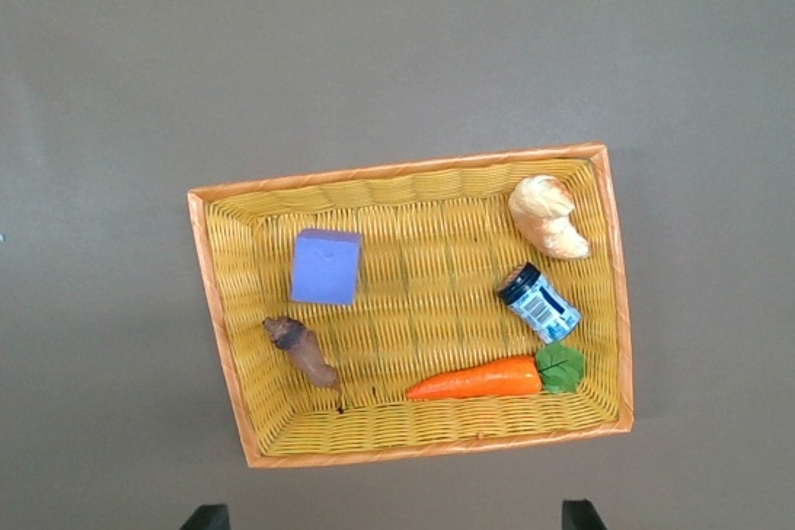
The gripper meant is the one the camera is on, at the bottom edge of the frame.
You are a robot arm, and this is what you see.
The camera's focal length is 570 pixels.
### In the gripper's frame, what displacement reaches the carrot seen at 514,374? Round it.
Right by 10 centimeters, then down by 6 centimeters, then forward by 41 centimeters

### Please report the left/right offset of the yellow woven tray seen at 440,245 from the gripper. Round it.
Right by 2 centimeters

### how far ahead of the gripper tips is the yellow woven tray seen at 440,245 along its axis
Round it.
Around 44 centimeters

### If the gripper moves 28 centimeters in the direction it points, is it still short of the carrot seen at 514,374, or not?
Yes

